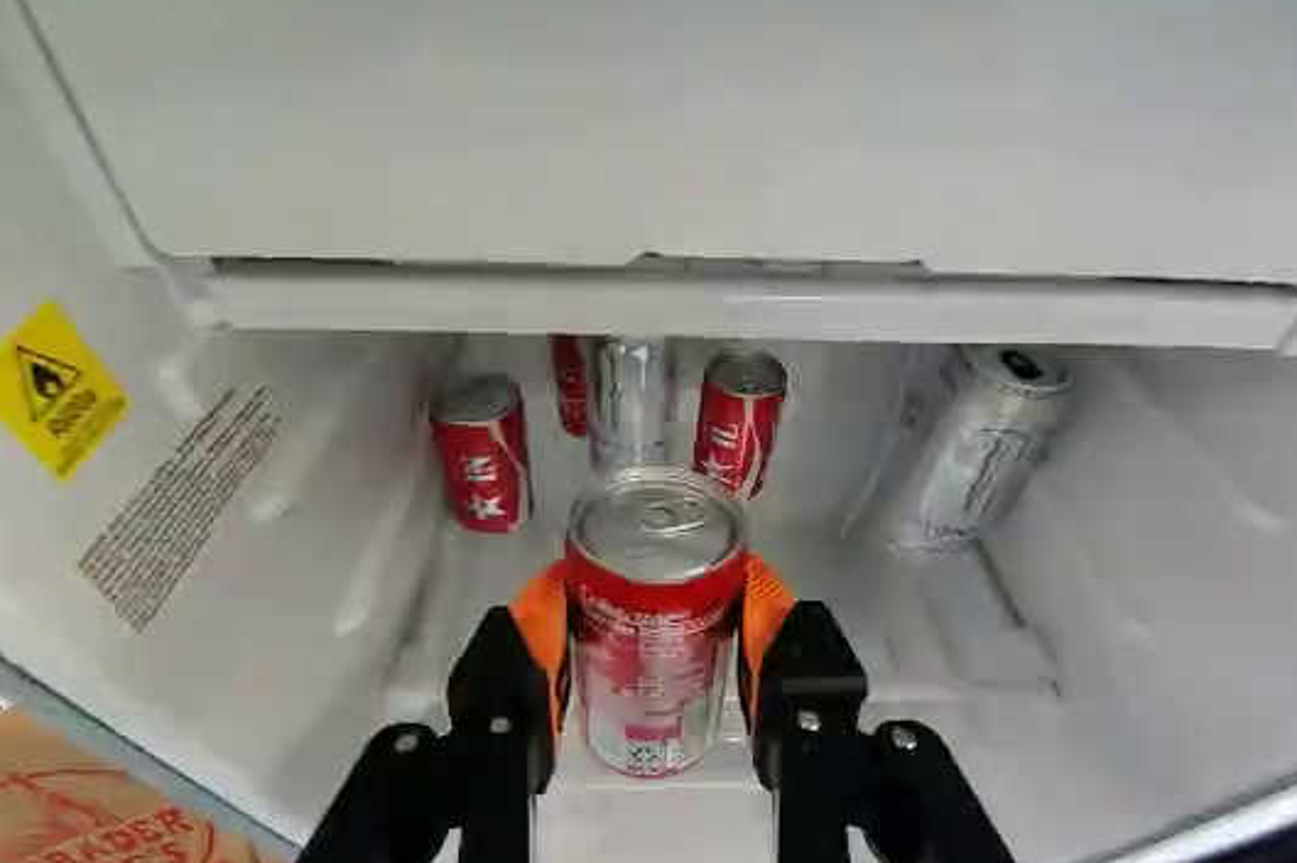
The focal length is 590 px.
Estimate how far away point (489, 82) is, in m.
0.12
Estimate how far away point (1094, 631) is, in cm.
32.1
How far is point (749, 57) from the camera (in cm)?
12.1
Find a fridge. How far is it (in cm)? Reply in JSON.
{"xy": [219, 577], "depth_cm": 19.5}
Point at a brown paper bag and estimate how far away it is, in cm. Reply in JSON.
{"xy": [1, 839], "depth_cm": 39.8}
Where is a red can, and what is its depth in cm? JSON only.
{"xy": [741, 386], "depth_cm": 38.8}
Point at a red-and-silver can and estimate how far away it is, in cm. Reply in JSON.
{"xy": [655, 540], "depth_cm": 17.2}
